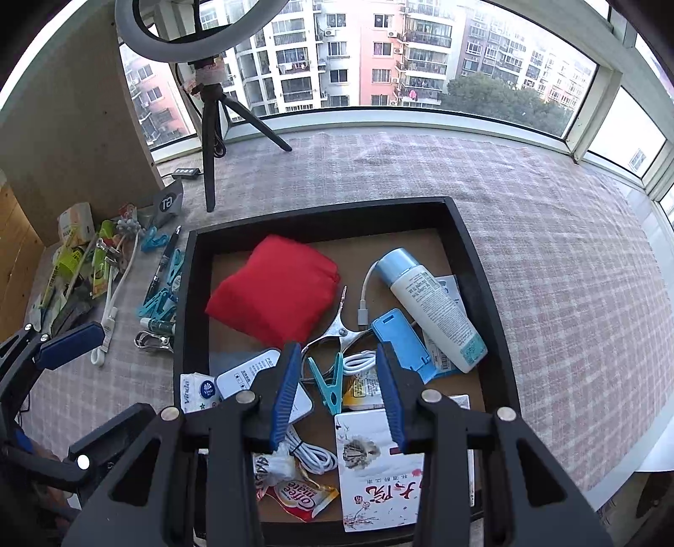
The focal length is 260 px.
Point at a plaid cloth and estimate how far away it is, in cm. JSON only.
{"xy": [548, 253], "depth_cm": 29.8}
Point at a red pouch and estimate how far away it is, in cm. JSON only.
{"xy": [270, 299], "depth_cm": 22.8}
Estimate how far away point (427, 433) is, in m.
0.07
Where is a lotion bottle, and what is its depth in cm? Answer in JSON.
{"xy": [430, 307], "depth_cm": 22.9}
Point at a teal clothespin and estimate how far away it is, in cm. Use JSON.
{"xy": [337, 386], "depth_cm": 20.7}
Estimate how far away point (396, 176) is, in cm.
36.3
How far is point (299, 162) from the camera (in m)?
0.39
